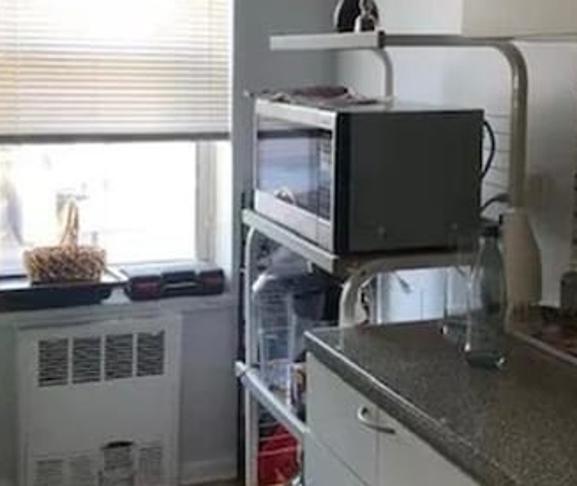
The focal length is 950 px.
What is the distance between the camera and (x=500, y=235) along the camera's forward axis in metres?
1.88

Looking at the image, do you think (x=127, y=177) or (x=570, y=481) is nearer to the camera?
(x=570, y=481)

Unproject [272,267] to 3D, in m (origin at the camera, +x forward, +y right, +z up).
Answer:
(2.57, -0.04, -0.07)

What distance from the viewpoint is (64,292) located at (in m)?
2.93

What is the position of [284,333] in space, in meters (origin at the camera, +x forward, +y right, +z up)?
(2.54, -0.01, -0.24)

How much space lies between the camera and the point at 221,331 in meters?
3.17

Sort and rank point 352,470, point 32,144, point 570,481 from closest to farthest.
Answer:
1. point 570,481
2. point 352,470
3. point 32,144

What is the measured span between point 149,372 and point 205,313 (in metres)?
0.26

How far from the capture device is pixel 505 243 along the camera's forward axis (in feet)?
6.16

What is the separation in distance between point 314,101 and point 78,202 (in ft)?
3.82

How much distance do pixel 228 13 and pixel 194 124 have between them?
375 mm

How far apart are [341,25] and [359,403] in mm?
1088

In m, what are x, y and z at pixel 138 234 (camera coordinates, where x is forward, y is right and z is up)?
(3.17, -0.50, 0.03)

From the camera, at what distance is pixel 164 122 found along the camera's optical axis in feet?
9.85

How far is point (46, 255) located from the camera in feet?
9.60

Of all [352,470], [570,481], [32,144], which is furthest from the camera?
[32,144]

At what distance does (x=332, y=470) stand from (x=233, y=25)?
1.68 meters

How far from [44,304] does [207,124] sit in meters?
0.76

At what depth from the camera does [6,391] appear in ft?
9.64

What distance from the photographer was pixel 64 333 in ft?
9.66

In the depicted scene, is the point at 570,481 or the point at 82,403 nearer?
the point at 570,481

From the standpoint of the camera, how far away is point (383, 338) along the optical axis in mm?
1824
